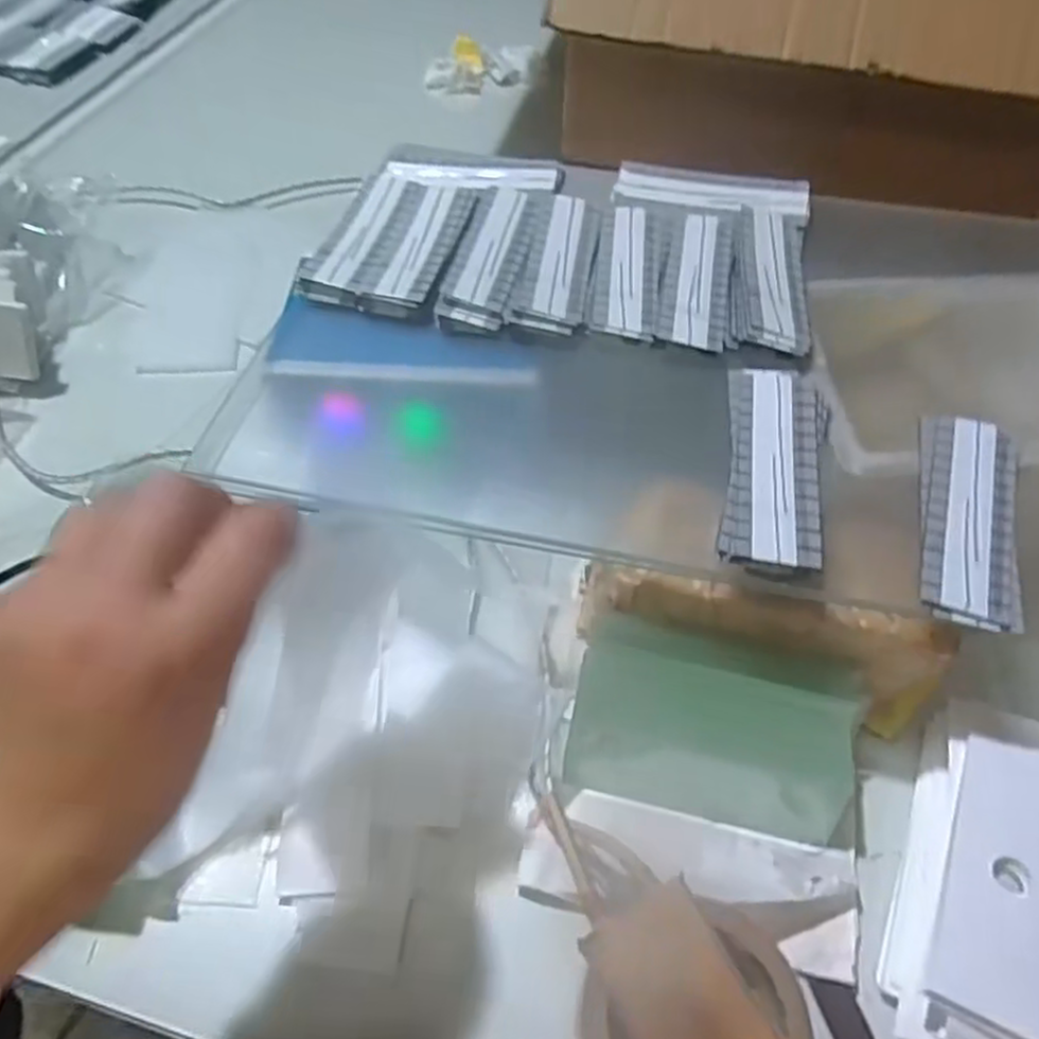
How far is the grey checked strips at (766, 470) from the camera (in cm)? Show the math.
Opposite edges: (776, 370), (768, 570)
Physical size ≈ 10.3 cm
Size in the image = √((776 - 768)² + (570 - 370)²) = 200 px
Focal length ≈ 780 px
Depth = focal length · physical size / size in the image = 780 · 10.3 / 200 = 40.2 cm
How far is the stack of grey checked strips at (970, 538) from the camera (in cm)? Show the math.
Opposite edges: (972, 418), (970, 626)
Physical size ≈ 10.5 cm
Size in the image = √((972 - 970)² + (626 - 418)²) = 208 px
Depth = focal length · physical size / size in the image = 780 · 10.5 / 208 = 39.4 cm
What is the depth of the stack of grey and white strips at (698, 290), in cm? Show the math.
Opposite edges: (704, 212), (689, 347)
Physical size ≈ 8.6 cm
Size in the image = √((704 - 689)² + (347 - 212)²) = 136 px
Depth = focal length · physical size / size in the image = 780 · 8.6 / 136 = 49.3 cm
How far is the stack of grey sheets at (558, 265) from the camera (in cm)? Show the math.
Opposite edges: (565, 194), (540, 331)
Physical size ≈ 8.9 cm
Size in the image = √((565 - 540)² + (331 - 194)²) = 139 px
Depth = focal length · physical size / size in the image = 780 · 8.9 / 139 = 49.9 cm
